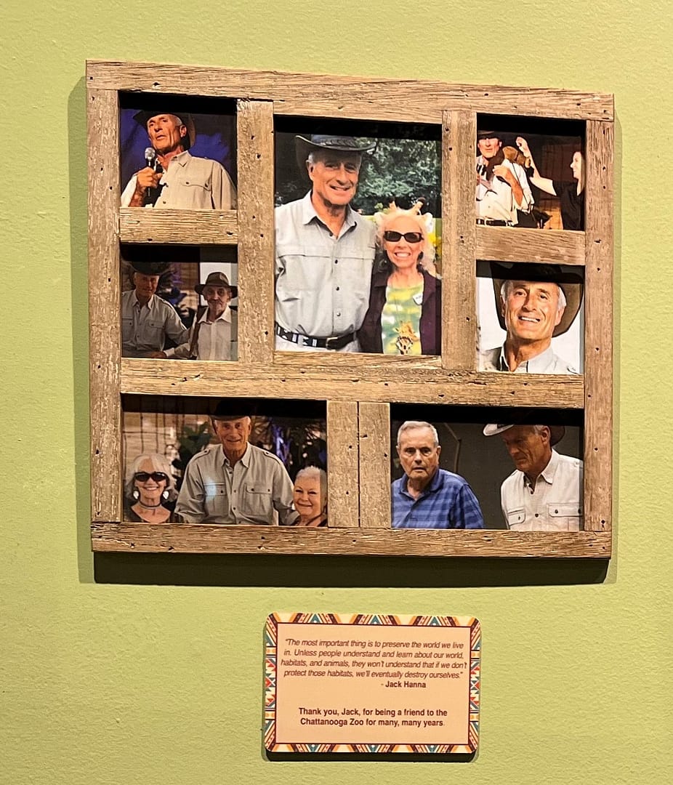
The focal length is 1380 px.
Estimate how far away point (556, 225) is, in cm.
151.3
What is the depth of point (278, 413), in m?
1.476
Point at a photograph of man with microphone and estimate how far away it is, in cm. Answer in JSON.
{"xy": [175, 160], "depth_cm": 146.9}
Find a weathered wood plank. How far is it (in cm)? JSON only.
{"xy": [345, 91], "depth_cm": 148.2}
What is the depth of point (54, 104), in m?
1.473
